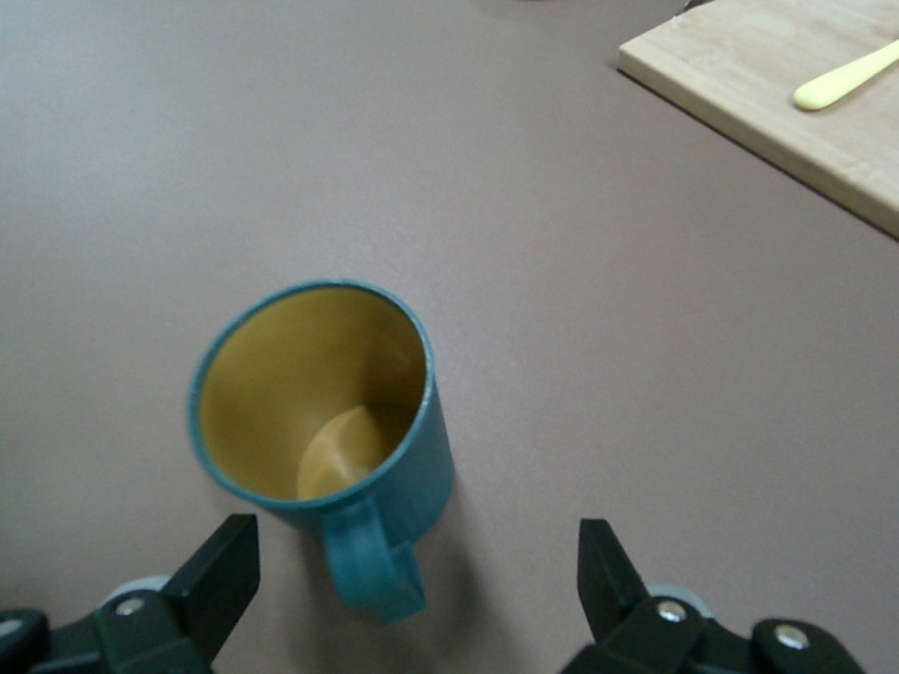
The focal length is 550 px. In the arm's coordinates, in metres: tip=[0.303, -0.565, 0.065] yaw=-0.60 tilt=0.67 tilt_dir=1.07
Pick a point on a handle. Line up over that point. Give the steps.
Handle: at (375, 575)
Spot straight below the gripper: (446, 589)
Offset right in the picture: about -0.012 m
Offset up in the picture: about -0.008 m (measured in the arm's xy plane; from this camera angle, the point appears above the landing spot)
Picture right, in the arm's axes = (cos(yaw), sin(yaw)) = (cos(-0.60), sin(-0.60)) = (0.825, -0.565)
Picture up, in the arm's axes = (-sin(yaw), cos(yaw)) = (0.565, 0.825)
Move = offset right * picture right + offset up * picture up = -0.012 * (0.825, -0.565) + (-0.008) * (0.565, 0.825) = (-0.014, 0.000) m
Goal = tip + move = (0.303, -0.565) + (-0.014, 0.000) = (0.289, -0.565) m
Length of the move = sqrt((-0.014)^2 + 0.000^2) = 0.014 m
Lined up already (within 0.02 m)? 0.014 < 0.02, so yes
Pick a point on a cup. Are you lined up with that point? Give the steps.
Cup: at (316, 417)
Spot straight below the gripper: (446, 589)
Offset right in the picture: about -0.060 m
Offset up in the picture: about 0.077 m
Picture right, in the arm's axes = (cos(yaw), sin(yaw)) = (cos(-0.60), sin(-0.60)) = (0.825, -0.565)
Picture up, in the arm's axes = (-sin(yaw), cos(yaw)) = (0.565, 0.825)
Move = offset right * picture right + offset up * picture up = -0.060 * (0.825, -0.565) + 0.077 * (0.565, 0.825) = (-0.006, 0.097) m
Goal = tip + move = (0.303, -0.565) + (-0.006, 0.097) = (0.297, -0.468) m
Length of the move = sqrt((-0.006)^2 + 0.097^2) = 0.097 m
Lined up (within 0.02 m)? 0.097 >= 0.02, so no
